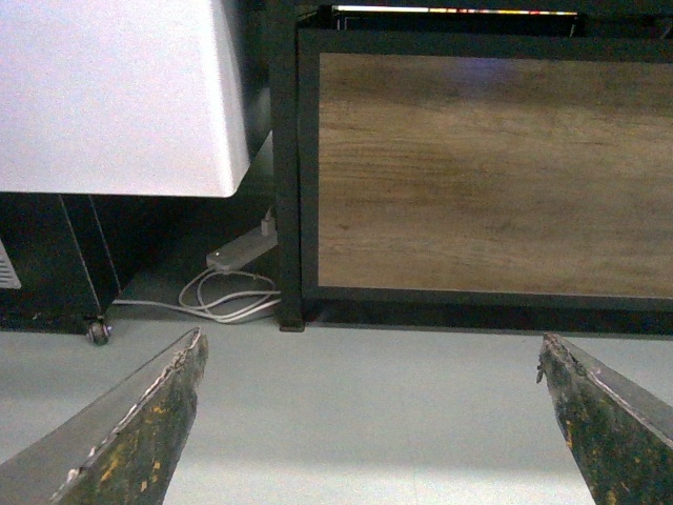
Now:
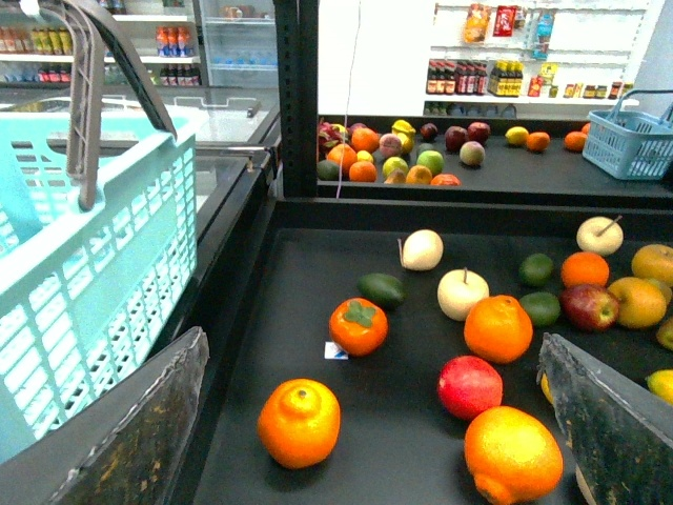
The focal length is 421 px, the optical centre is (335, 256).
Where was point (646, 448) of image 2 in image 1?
on the gripper
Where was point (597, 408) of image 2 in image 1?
on the gripper
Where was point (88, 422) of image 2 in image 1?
on the gripper
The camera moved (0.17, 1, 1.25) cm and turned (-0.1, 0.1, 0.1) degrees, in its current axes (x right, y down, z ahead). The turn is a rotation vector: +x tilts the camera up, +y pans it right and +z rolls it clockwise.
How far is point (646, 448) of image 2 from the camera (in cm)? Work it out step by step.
Match in image 1: it moves with the camera, so can't triangulate
Estimated depth ≈ 7.1 cm
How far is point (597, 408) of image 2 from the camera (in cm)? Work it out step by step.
Match in image 1: it moves with the camera, so can't triangulate
Estimated depth ≈ 8.1 cm
